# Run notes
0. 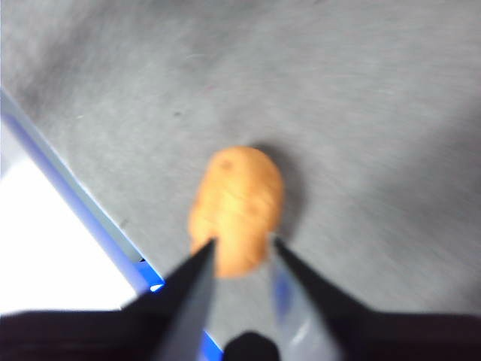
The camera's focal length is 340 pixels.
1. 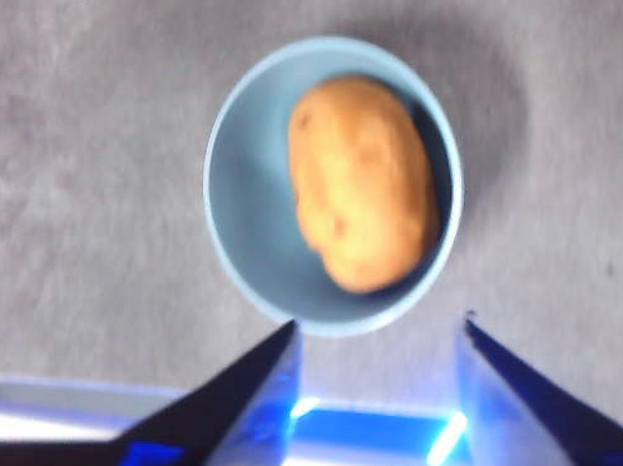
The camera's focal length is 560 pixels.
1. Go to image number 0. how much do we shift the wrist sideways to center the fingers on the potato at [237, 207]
6 millimeters to the left
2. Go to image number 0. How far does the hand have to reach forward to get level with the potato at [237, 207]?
about 80 millimeters
